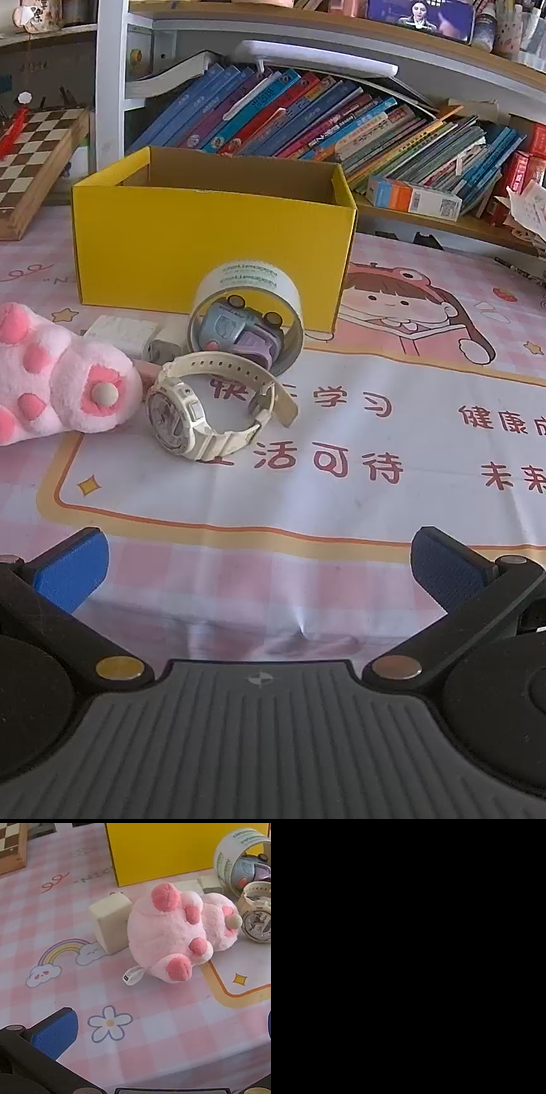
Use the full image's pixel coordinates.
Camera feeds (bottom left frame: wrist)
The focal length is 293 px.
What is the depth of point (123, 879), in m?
0.398
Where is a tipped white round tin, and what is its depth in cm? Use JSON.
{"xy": [228, 859], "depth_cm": 32.7}
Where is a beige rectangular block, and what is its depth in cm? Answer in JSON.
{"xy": [112, 925], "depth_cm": 28.8}
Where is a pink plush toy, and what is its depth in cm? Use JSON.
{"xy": [181, 930], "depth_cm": 24.0}
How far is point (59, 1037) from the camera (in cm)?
11.3
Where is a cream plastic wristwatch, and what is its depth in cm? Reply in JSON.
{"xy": [265, 917], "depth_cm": 28.7}
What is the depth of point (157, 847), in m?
0.379
